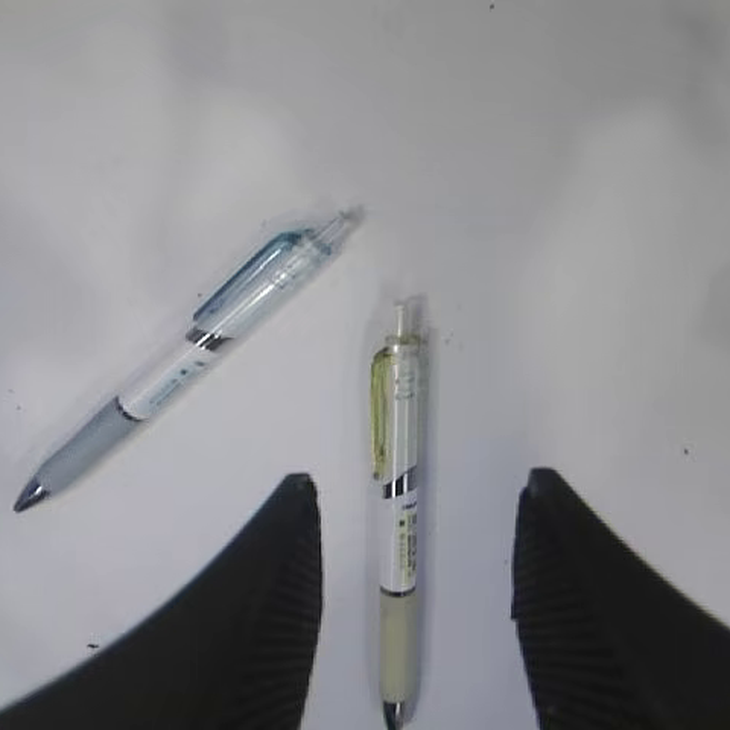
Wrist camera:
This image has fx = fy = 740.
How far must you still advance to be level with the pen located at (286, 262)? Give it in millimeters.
119 mm.

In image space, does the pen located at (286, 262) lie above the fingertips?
Yes.

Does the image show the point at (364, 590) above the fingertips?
No.

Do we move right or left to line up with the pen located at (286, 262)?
Left.

